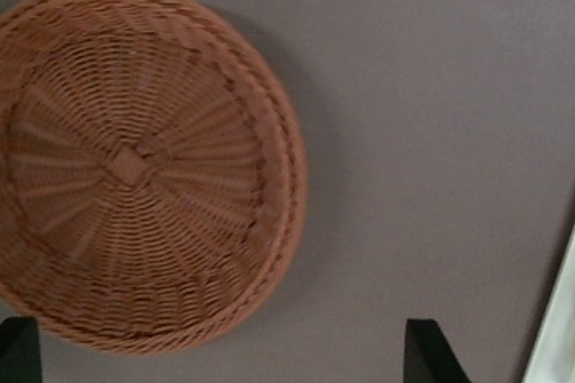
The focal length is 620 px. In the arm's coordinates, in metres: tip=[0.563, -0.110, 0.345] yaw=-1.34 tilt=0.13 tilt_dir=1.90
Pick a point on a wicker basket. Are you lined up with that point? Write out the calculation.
Wicker basket: pixel (120, 151)
Where the gripper would land: (309, 117)
Gap right in the picture ≈ -0.155 m
Gap up in the picture ≈ -0.028 m
Picture right, in the arm's axes = (cos(yaw), sin(yaw)) = (cos(-1.34), sin(-1.34)) = (0.229, -0.973)
Picture up, in the arm's axes = (-sin(yaw), cos(yaw)) = (0.973, 0.229)
Move = gap right × picture right + gap up × picture up = -0.155 × (0.229, -0.973) + (-0.028) × (0.973, 0.229) = (-0.063, 0.144) m
New position = tip + move = (0.563, -0.110) + (-0.063, 0.144) = (0.500, 0.034) m
Length of the move = √((-0.063)² + 0.144²) = 0.157 m
Lined up (within 0.02 m)? 0.157 ≥ 0.02, so no
